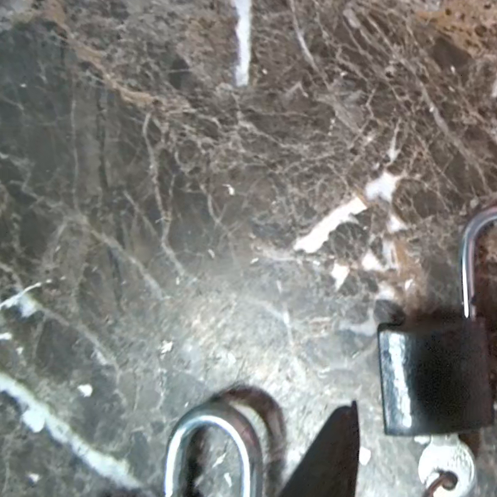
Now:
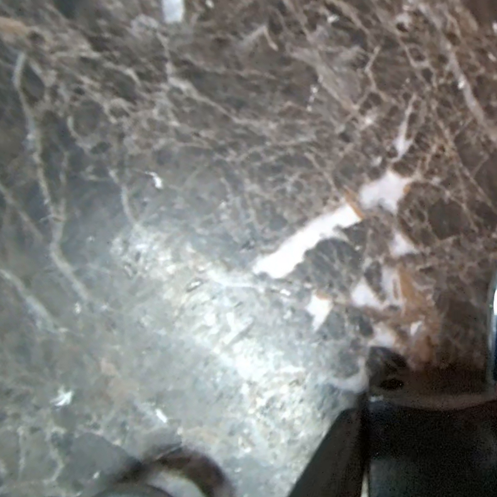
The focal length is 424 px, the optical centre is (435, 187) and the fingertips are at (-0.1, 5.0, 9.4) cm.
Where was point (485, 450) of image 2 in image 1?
[466, 361]
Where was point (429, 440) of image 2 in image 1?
[424, 355]
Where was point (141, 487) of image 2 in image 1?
[219, 405]
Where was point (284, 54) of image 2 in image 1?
[312, 100]
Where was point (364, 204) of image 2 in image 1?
[368, 196]
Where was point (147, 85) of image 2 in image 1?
[225, 127]
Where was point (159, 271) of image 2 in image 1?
[231, 252]
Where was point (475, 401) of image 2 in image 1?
[455, 327]
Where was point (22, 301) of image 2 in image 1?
[142, 278]
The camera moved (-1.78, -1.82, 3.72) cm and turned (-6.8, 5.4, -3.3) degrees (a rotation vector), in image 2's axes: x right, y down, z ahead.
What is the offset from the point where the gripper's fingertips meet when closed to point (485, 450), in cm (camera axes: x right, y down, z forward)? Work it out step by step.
Same point in image 1: (466, 361)
Lens distortion: small
Corrected for the turn = (466, 361) rotated by (6.8, -5.4, 3.3) degrees = (417, 305)
Shift in y = 305 - 450 = -145 px
Pixels from centre = 305 - 187 = 118 px
Depth = (focal length × move down - pixels from centre × move ahead) / shift = (424 × (-1.82) - 118 × 3.72) / (-145) = (-771.68 - 438.96) / (-145) = -1210.64 / (-145) = 8.3 cm
Right of the camera ≈ 1.0 cm
Down from the camera ≈ 4.8 cm
From the fingertips = (right, down, depth) - fingertips = (1.0, 4.8, 8.3) - (-0.1, 5.0, 9.4) = (1.1, -0.2, -1.1) cm
Is that point where the fingertips would close? yes
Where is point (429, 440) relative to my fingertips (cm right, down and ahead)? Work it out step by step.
Same point in image 1: (424, 355)
Lens distortion: small
Corrected for the turn = (424, 355) rotated by (6.8, -5.4, 3.3) degrees = (377, 298)
Shift in y = 298 - 440 = -142 px
Pixels from centre = 298 - 187 = 111 px
Depth = (focal length × move down - pixels from centre × move ahead) / shift = (424 × (-1.82) - 111 × 3.72) / (-142) = (-771.68 - 412.92) / (-142) = -1184.6 / (-142) = 8.3 cm
Right of the camera ≈ -0.1 cm
Down from the camera ≈ 4.6 cm
From the fingertips = (right, down, depth) - fingertips = (-0.1, 4.6, 8.3) - (-0.1, 5.0, 9.4) = (0.0, -0.4, -1.1) cm
Is that point where the fingertips would close? yes
